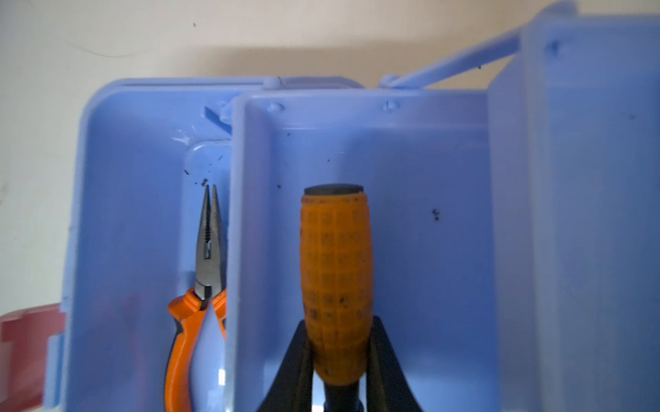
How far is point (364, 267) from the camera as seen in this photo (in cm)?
7.4

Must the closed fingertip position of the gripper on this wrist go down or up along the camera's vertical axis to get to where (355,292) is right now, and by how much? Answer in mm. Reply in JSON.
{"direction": "up", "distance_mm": 24}

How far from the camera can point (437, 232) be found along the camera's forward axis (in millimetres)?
105

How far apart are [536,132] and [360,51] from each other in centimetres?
17.1

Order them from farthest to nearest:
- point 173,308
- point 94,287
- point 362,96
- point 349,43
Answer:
point 349,43
point 173,308
point 94,287
point 362,96

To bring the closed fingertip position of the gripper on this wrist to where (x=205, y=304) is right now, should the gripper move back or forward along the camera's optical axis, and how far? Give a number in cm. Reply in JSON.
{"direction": "forward", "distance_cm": 7.2}

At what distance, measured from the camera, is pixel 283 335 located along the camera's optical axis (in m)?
0.102

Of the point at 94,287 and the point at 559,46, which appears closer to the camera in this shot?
the point at 559,46

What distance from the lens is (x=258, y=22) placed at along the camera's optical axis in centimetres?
19.4

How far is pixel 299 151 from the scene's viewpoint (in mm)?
108

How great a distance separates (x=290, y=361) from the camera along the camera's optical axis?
70 mm

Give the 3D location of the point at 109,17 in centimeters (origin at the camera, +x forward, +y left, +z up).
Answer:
(19.8, 19.7, 14.8)

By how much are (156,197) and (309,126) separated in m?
0.127

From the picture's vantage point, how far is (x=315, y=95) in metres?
0.088

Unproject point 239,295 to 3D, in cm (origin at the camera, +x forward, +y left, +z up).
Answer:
(8.5, 3.6, -3.3)

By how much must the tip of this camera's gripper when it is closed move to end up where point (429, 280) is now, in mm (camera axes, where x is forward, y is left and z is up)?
(9, -42, 17)

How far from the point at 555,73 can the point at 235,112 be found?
102 millimetres

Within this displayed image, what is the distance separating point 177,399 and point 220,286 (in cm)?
7.7

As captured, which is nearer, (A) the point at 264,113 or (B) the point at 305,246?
(B) the point at 305,246

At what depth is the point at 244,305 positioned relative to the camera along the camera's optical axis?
88 millimetres

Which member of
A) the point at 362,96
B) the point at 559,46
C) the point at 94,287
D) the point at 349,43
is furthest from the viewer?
the point at 349,43

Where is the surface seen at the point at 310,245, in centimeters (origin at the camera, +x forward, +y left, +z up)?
(7.4, 0.8, -1.3)

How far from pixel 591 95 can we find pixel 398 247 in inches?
3.04

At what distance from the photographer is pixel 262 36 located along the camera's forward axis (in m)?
0.193

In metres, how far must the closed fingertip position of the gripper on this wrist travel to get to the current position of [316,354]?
0.021
